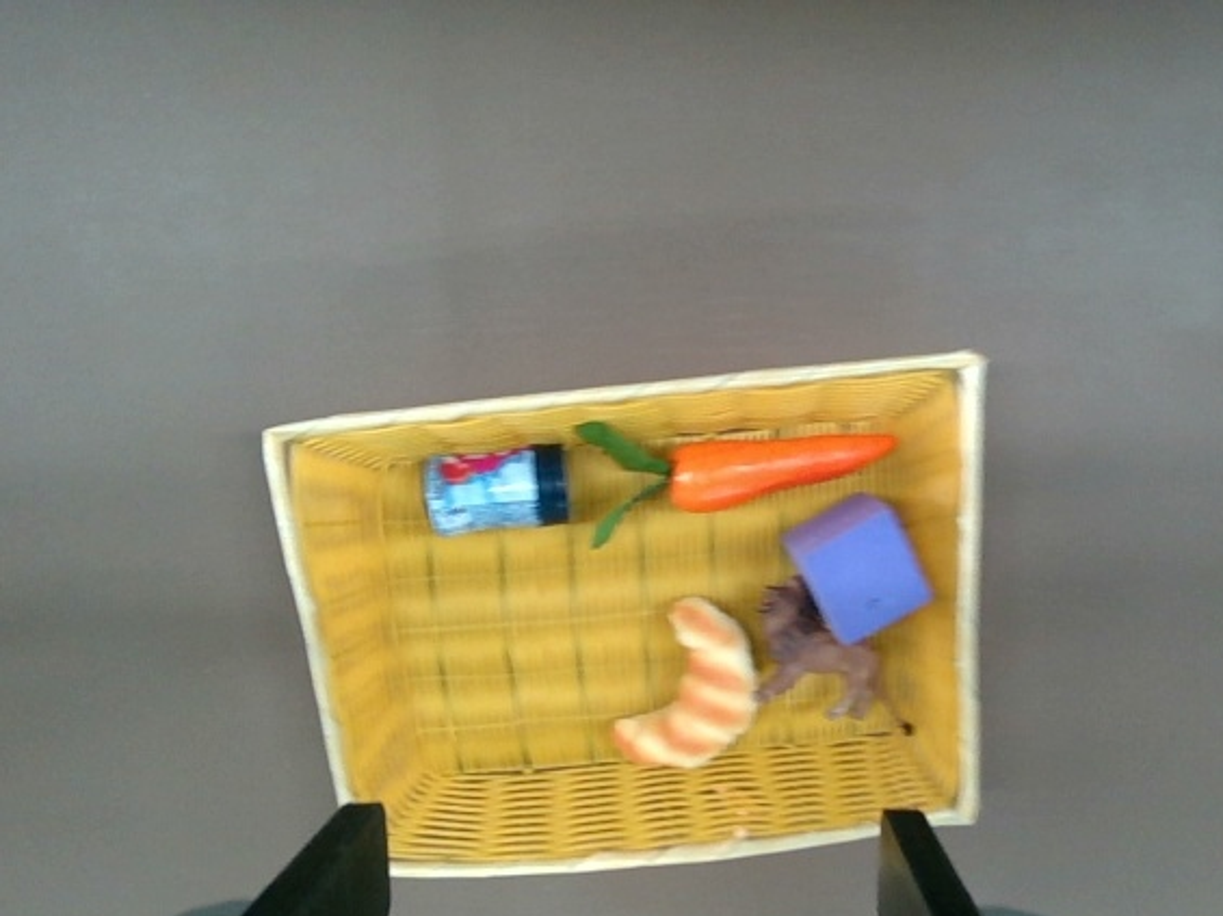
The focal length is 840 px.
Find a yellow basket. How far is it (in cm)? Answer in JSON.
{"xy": [479, 661], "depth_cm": 54.1}
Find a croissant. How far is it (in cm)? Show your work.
Pixel: (685, 735)
Edges: (663, 763), (733, 619)
Size in the image = sqrt((733 - 663)**2 + (763 - 619)**2) = 160 px
Real size ~ 10.4 cm
Distance from the camera = focal length * real size / size in the image = 840 * 10.4 / 160 = 54.6 cm
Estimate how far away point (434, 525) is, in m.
0.518
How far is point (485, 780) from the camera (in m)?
0.556
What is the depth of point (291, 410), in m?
0.500
